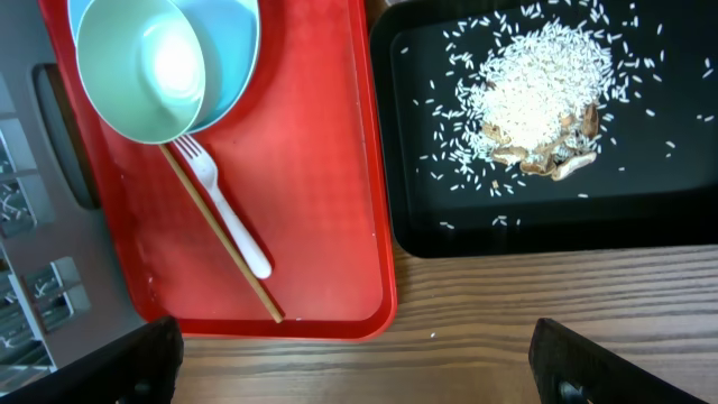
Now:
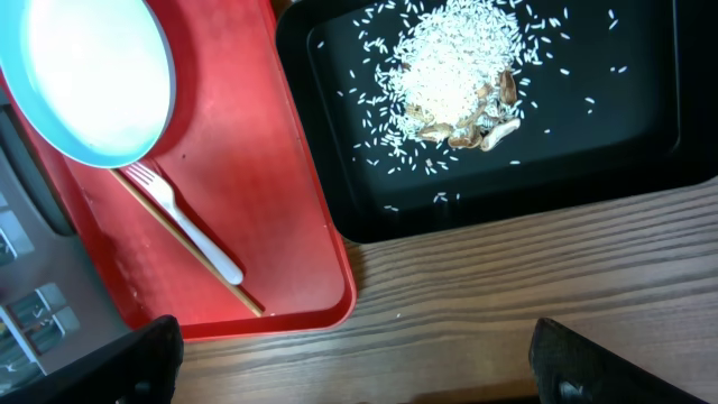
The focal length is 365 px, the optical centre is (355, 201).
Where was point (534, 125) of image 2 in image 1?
[610, 161]
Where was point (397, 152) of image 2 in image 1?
[464, 169]
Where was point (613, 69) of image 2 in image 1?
[699, 116]
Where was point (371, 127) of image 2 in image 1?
[442, 140]
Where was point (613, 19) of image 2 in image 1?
[708, 68]
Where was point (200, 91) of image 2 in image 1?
[266, 79]
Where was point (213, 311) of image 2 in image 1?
[233, 308]
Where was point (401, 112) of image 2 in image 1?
[475, 130]
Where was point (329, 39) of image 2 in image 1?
[414, 47]
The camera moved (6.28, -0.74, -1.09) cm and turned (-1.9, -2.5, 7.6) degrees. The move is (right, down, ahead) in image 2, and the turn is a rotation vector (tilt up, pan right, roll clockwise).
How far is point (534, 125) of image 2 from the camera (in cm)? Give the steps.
In image 1: (610, 161)
Lens distortion: small
With the camera's turn undone = (610, 161) rotated by (1.9, 2.5, -7.6) degrees = (627, 111)
Parallax in x = 627 - 534 = 93 px
Pixels from centre = 627 - 355 = 272 px
Depth = (focal length * move right - pixels from centre * move ahead) / parallax = (365 * 6.28 - 272 * (-1.09)) / 93 = (2292.2 - (-296.48)) / 93 = 2588.68 / 93 = 27.8 cm
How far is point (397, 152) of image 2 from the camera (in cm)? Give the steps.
In image 1: (464, 169)
Lens distortion: small
With the camera's turn undone = (464, 169) rotated by (1.9, 2.5, -7.6) degrees = (476, 141)
Parallax in x = 476 - 397 = 79 px
Pixels from centre = 476 - 355 = 121 px
Depth = (focal length * move right - pixels from centre * move ahead) / parallax = (365 * 6.28 - 121 * (-1.09)) / 79 = (2292.2 - (-131.89)) / 79 = 2424.09 / 79 = 30.7 cm
